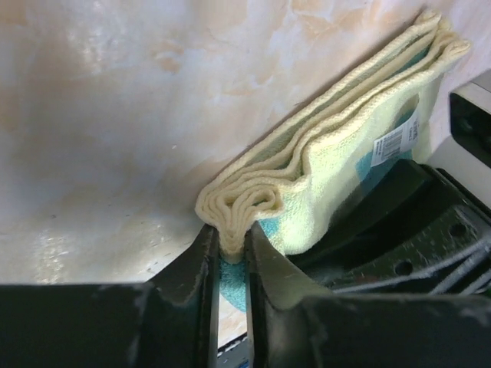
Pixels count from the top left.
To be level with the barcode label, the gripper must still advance 6 centimetres.
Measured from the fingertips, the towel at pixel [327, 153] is 6 centimetres away.
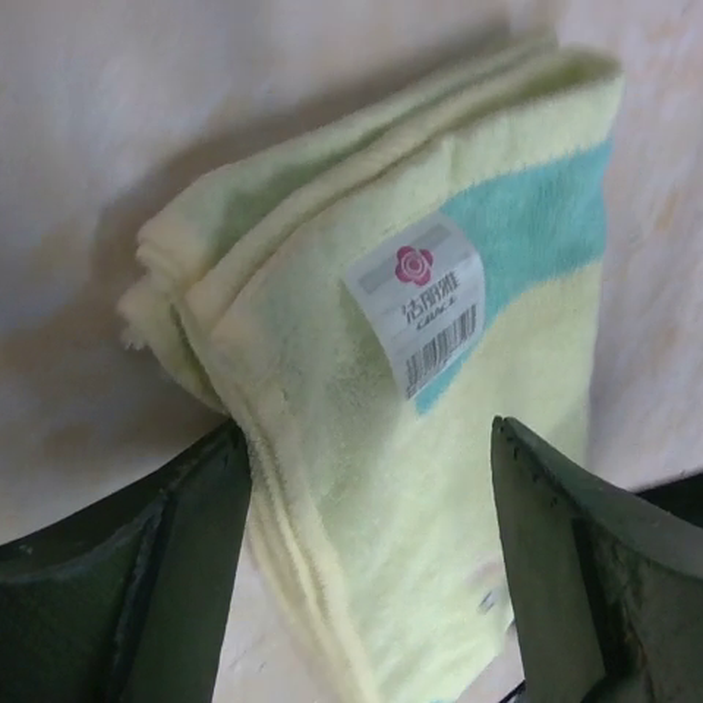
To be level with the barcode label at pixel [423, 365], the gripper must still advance 2 centimetres.
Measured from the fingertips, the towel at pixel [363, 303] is 3 centimetres away.
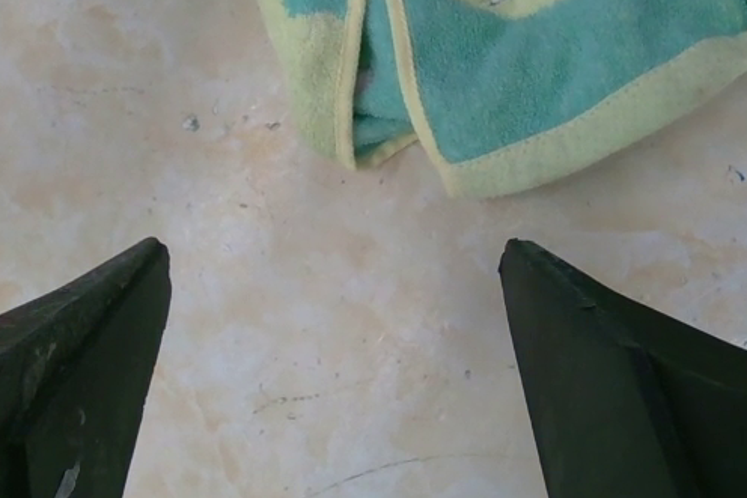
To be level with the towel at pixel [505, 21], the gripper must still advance 11 centimetres.
